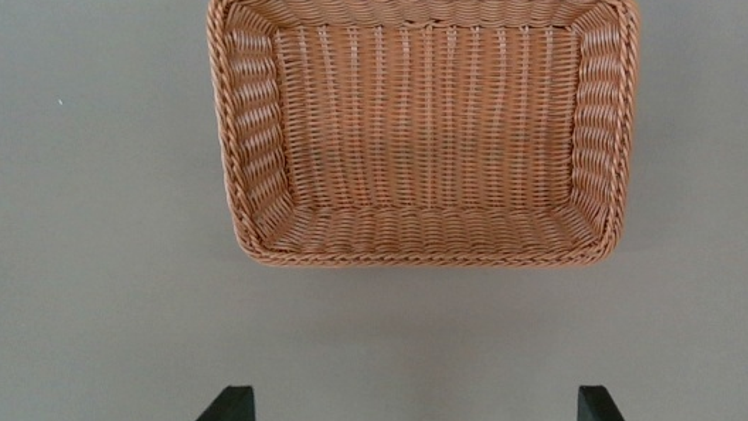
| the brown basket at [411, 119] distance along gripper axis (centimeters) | 35.7 |
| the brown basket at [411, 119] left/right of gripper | left |
